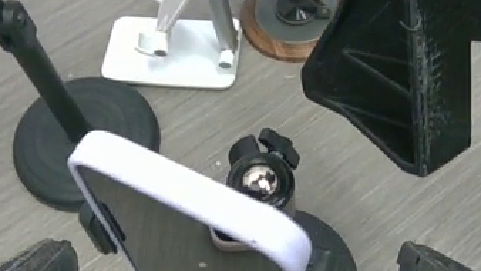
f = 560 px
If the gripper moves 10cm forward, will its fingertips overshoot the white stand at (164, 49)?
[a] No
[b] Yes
a
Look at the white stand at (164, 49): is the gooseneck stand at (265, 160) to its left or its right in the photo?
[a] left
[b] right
b
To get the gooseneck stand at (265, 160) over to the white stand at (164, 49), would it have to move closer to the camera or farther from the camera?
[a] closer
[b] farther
b
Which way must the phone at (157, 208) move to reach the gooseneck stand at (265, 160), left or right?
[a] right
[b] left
a
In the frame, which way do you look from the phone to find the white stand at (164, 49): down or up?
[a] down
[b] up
b
